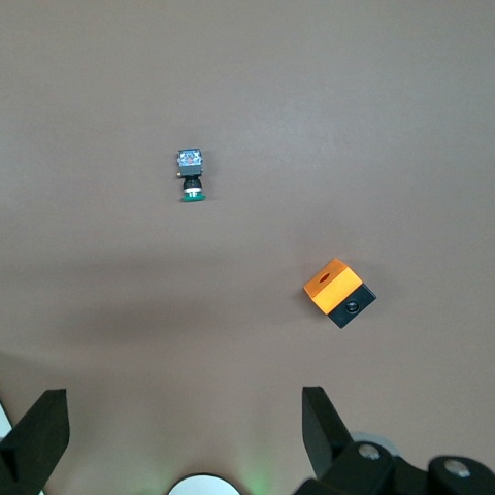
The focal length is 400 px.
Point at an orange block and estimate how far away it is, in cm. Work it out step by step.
Pixel: (331, 286)
Endpoints: (314, 301), (350, 269)
Size in pixels = √((350 - 314)² + (301 - 269)²) = 48 px
Real size ≈ 7.1 cm
Depth = focal length × real size / size in pixels = 400 × 7.1 / 48 = 59.2 cm
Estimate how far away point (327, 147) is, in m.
0.628
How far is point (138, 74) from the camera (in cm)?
62.3
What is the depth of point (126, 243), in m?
0.668
